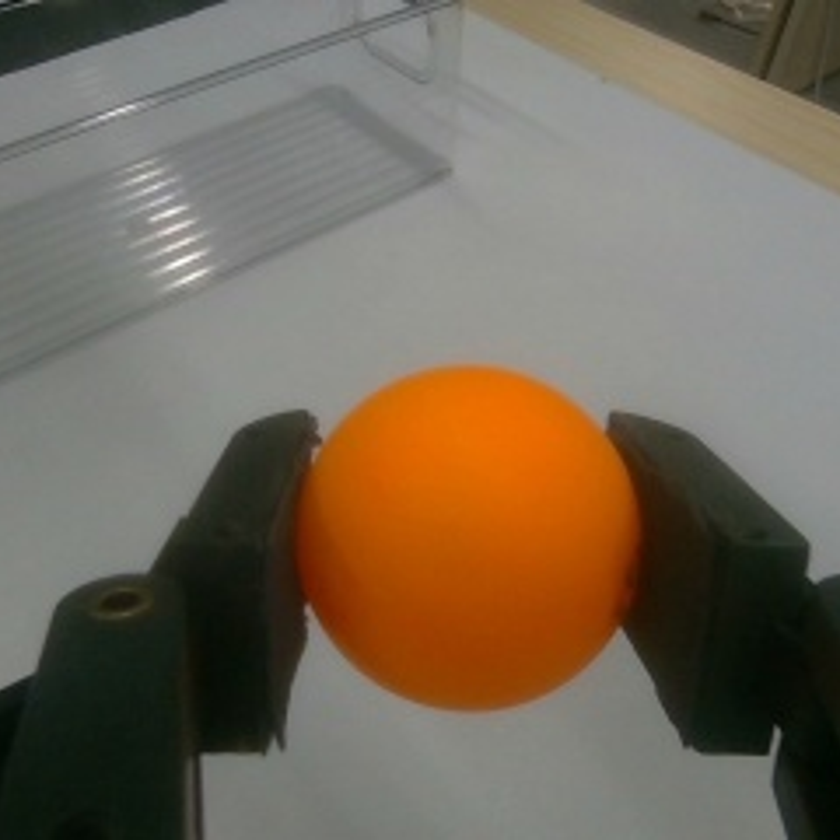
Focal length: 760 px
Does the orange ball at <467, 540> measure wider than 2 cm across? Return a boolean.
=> True
